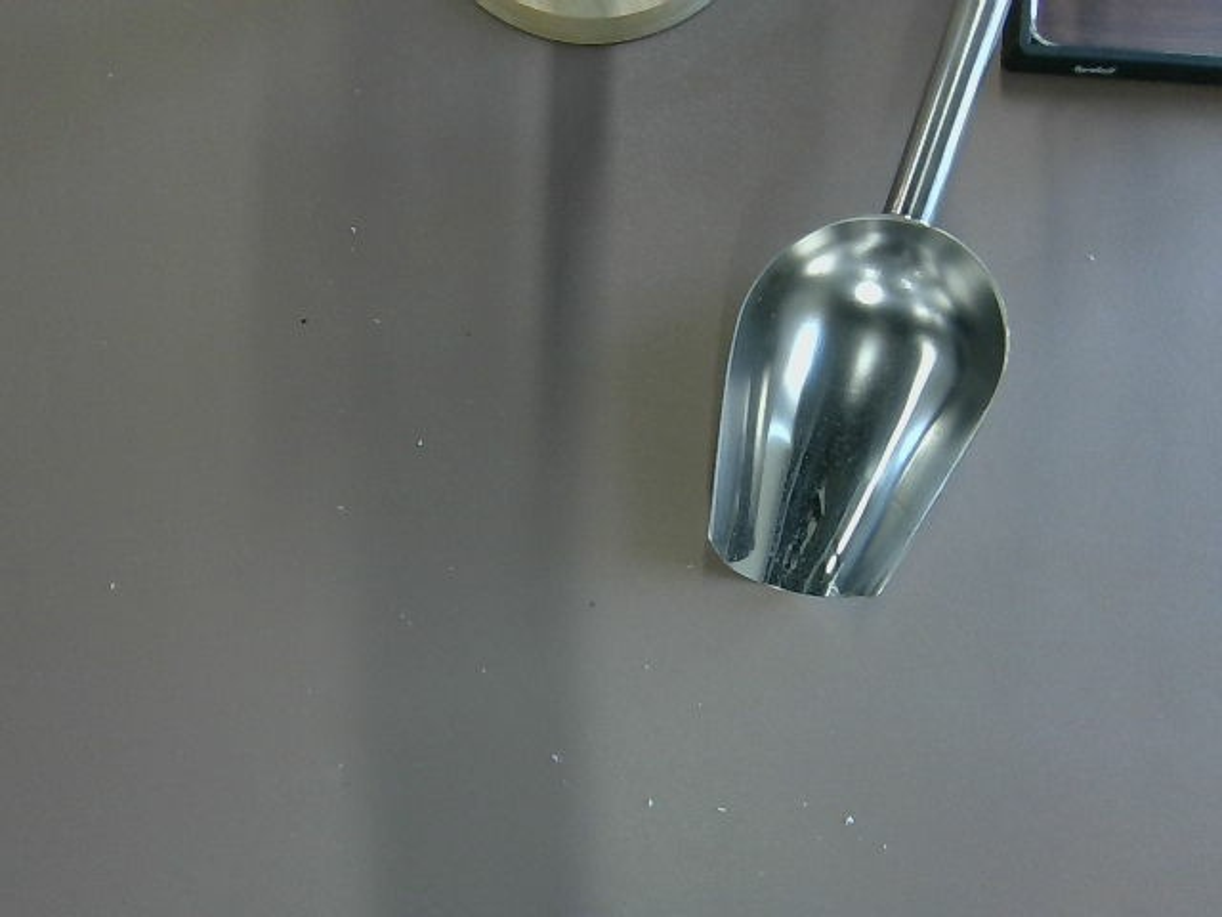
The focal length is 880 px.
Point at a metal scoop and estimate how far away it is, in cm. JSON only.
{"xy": [860, 430], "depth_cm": 33.3}
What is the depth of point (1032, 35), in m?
0.34
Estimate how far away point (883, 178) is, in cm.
35.8
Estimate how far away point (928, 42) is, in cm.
35.7
